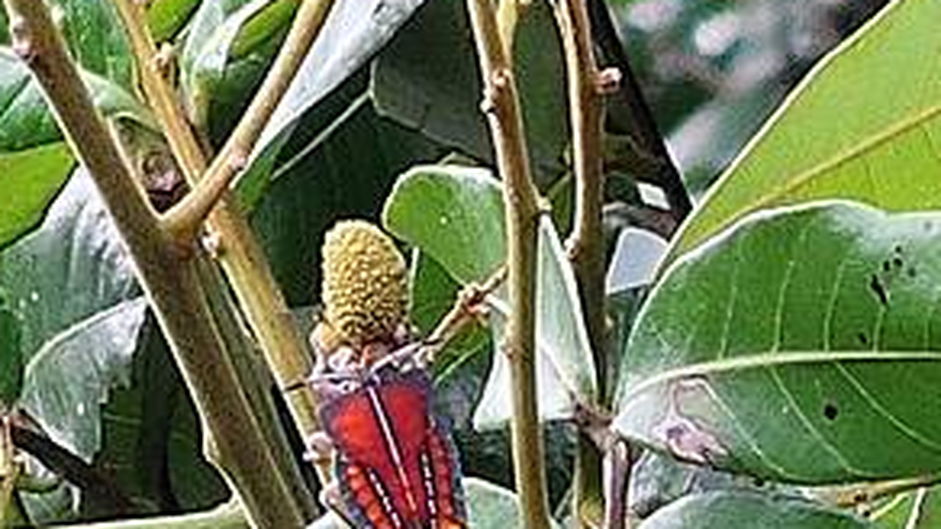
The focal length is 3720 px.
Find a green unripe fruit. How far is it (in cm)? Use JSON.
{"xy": [362, 285], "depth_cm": 36.2}
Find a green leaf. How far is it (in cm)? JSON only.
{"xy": [874, 343], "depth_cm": 37.8}
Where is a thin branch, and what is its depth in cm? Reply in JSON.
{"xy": [594, 459], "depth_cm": 42.6}
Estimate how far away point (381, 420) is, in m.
0.363
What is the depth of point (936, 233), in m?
0.372
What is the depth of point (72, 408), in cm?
52.1
